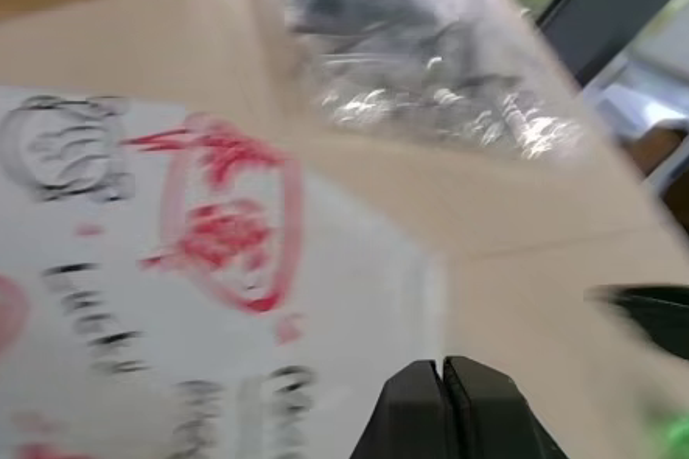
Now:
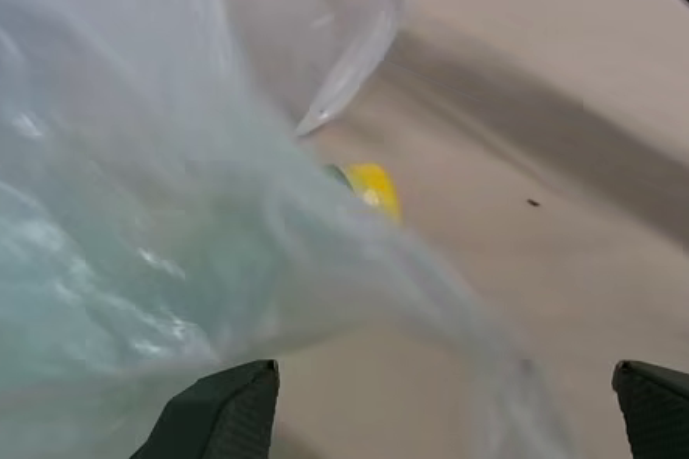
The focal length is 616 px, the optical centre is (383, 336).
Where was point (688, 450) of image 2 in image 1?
on the gripper
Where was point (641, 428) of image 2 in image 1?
on the gripper
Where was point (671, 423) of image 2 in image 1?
on the gripper
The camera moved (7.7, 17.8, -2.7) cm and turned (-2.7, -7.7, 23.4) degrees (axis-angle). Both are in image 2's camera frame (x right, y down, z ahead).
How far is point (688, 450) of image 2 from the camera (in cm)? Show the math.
Match in image 1: it moves with the camera, so can't triangulate
Depth ≈ 8.0 cm
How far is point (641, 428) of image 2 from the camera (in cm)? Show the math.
Match in image 1: it moves with the camera, so can't triangulate
Depth ≈ 9.6 cm
